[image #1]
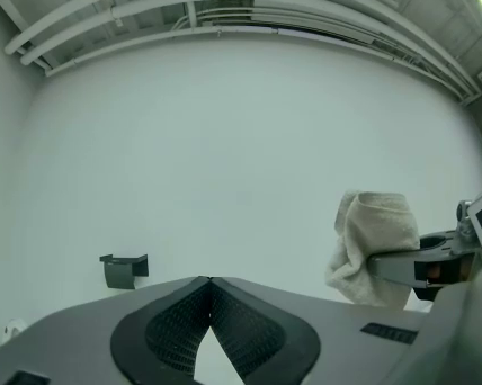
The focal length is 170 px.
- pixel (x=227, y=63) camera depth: 0.997 m
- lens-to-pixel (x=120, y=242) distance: 0.682 m
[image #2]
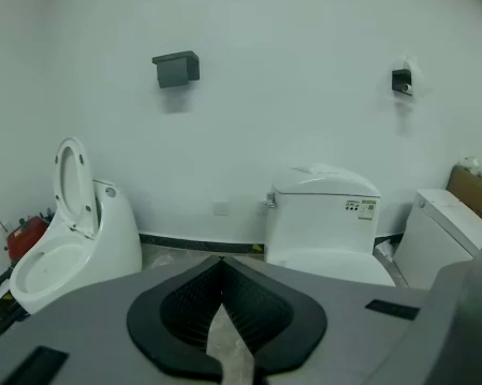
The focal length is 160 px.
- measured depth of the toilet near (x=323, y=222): 0.546 m
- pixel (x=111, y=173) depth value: 0.852 m
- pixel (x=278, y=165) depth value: 0.806 m
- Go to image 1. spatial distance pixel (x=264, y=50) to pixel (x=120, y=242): 1.596 m
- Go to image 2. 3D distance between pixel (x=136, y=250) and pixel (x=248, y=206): 0.649 m
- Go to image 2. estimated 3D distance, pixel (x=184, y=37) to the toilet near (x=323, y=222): 0.992 m
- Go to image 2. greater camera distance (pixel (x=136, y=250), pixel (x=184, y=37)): pixel (x=136, y=250)
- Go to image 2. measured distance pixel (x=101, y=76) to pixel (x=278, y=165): 1.129 m
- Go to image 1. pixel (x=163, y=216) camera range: 0.741 m
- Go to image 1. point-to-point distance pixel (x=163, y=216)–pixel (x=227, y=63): 1.074 m
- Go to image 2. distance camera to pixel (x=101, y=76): 0.579 m
